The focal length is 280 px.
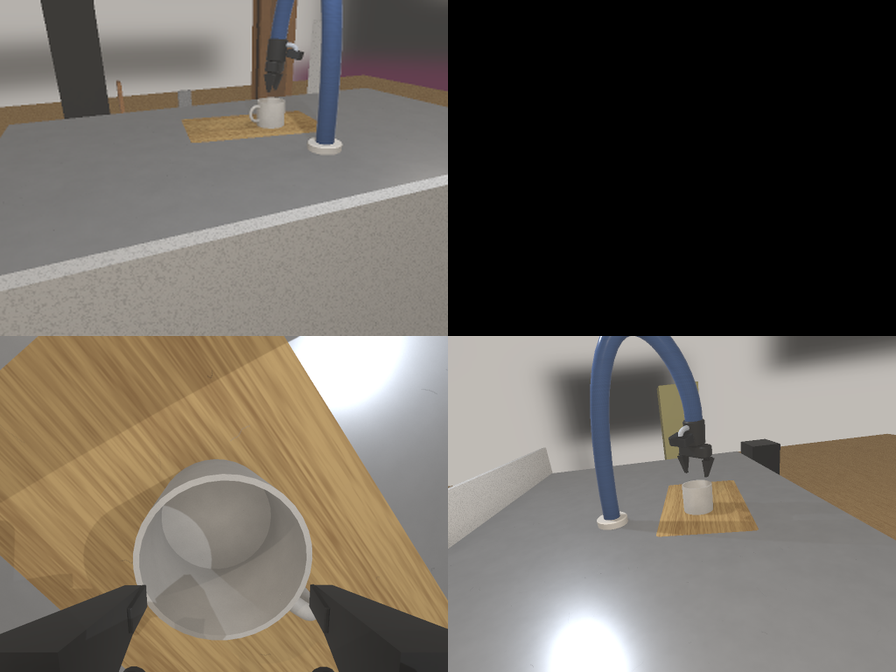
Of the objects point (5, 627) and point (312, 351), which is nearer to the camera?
point (312, 351)

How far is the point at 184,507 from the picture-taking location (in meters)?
0.211

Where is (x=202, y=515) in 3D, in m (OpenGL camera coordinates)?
(-0.016, -0.009, -0.214)

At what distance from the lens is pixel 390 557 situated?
0.239m

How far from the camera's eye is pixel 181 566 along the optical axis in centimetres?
20.8

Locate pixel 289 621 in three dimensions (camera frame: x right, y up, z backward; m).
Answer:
(0.057, -0.103, -0.247)

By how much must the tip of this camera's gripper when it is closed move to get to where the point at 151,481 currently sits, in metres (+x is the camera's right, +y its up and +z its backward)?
(-0.056, 0.053, -0.097)

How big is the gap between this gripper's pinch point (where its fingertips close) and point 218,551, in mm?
110

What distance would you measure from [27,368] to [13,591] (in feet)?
0.545

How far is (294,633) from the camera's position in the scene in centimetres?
25.0

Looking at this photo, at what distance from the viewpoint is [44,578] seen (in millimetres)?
221

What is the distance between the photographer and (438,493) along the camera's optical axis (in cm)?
22.9

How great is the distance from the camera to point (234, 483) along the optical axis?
210 millimetres

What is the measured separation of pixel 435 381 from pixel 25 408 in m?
0.292

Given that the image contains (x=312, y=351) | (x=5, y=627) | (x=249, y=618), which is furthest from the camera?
(x=5, y=627)

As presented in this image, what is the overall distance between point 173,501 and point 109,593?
11.6cm

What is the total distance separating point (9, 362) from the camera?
0.603 feet

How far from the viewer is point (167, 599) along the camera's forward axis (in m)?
0.159

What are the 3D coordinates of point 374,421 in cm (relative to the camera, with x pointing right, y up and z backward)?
(11.2, 6.2, -21.1)

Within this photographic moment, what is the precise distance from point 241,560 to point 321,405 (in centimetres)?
13.2

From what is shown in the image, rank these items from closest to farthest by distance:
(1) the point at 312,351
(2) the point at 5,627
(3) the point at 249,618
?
(3) the point at 249,618 → (1) the point at 312,351 → (2) the point at 5,627

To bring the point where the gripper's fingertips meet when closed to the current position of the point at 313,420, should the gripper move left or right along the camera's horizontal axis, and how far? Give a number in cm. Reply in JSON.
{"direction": "right", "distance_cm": 6.4}

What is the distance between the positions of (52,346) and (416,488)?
0.930ft

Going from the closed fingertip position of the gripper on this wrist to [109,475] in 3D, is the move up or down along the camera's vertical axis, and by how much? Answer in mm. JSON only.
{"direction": "up", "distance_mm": 57}

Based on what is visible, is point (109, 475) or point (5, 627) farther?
point (5, 627)

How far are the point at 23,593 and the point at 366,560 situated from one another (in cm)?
28.0
